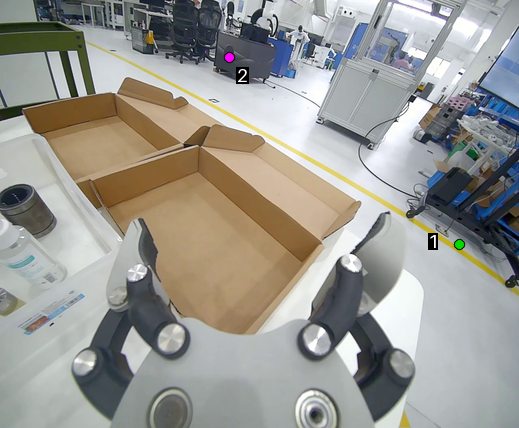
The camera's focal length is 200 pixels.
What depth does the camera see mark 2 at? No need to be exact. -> About 3.0 m.
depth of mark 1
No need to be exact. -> About 1.5 m.
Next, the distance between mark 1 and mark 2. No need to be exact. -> About 3.7 m.
